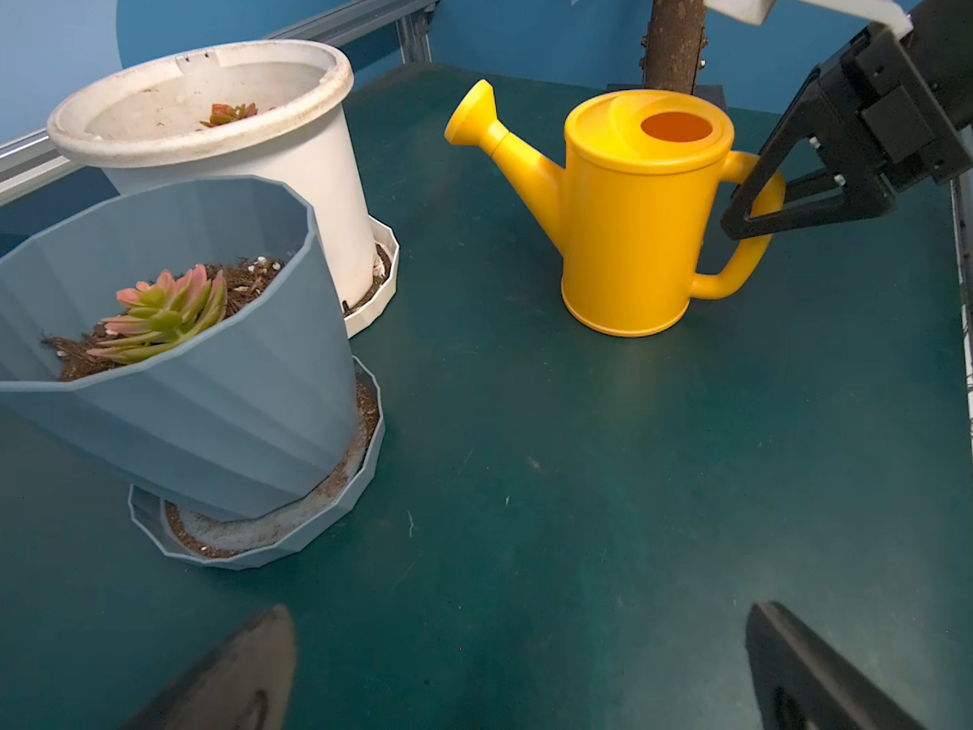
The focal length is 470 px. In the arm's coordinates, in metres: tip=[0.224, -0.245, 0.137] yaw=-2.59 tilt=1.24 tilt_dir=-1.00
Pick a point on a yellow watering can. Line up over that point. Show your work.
Yellow watering can: at (628, 221)
Spot straight below the gripper: (540, 720)
Offset right in the image ≈ 0.059 m
Offset up in the image ≈ 0.205 m
Image right, in the arm's axes = (cos(yaw), sin(yaw)) = (cos(-2.59), sin(-2.59)) = (-0.852, -0.524)
Image up, in the arm's axes = (-sin(yaw), cos(yaw)) = (0.524, -0.852)
Move = offset right * image right + offset up * image up = 0.059 * (-0.852, -0.524) + 0.205 * (0.524, -0.852) = (0.057, -0.206) m
Goal = tip + move = (0.224, -0.245) + (0.057, -0.206) = (0.281, -0.451) m
Length of the move = sqrt(0.057^2 + (-0.206)^2) = 0.214 m
Lined up before the move (within 0.02 m)? 0.214 >= 0.02, so no
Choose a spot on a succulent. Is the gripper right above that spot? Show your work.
Succulent: at (164, 314)
Spot straight below the gripper: (540, 720)
Offset right in the image ≈ -0.149 m
Offset up in the image ≈ 0.113 m
Image right, in the arm's axes = (cos(yaw), sin(yaw)) = (cos(-2.59), sin(-2.59)) = (-0.852, -0.524)
Image up, in the arm's axes = (-sin(yaw), cos(yaw)) = (0.524, -0.852)
Move = offset right * image right + offset up * image up = -0.149 * (-0.852, -0.524) + 0.113 * (0.524, -0.852) = (0.186, -0.018) m
Goal = tip + move = (0.224, -0.245) + (0.186, -0.018) = (0.410, -0.263) m
Length of the move = sqrt(0.186^2 + (-0.018)^2) = 0.187 m
Lined up (within 0.02 m)? 0.187 >= 0.02, so no
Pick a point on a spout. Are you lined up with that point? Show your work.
Spout: at (489, 131)
Spot straight below the gripper: (540, 720)
Offset right in the image ≈ -0.022 m
Offset up in the image ≈ 0.272 m
Image right, in the arm's axes = (cos(yaw), sin(yaw)) = (cos(-2.59), sin(-2.59)) = (-0.852, -0.524)
Image up, in the arm's axes = (-sin(yaw), cos(yaw)) = (0.524, -0.852)
Move = offset right * image right + offset up * image up = -0.022 * (-0.852, -0.524) + 0.272 * (0.524, -0.852) = (0.161, -0.220) m
Goal = tip + move = (0.224, -0.245) + (0.161, -0.220) = (0.385, -0.465) m
Length of the move = sqrt(0.161^2 + (-0.220)^2) = 0.273 m
Lined up (within 0.02 m)? 0.273 >= 0.02, so no
